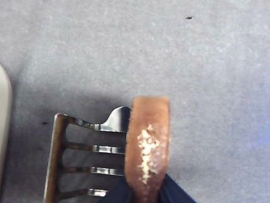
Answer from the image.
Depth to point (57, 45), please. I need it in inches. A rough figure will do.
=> approx. 12 in
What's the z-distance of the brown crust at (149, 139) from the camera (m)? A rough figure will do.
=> approx. 0.11 m
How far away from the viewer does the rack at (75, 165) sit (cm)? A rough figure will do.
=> approx. 27 cm
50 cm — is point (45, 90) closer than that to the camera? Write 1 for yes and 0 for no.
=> 1
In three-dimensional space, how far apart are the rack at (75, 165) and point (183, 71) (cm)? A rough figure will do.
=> approx. 13 cm
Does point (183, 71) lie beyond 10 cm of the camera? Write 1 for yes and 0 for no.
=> 1
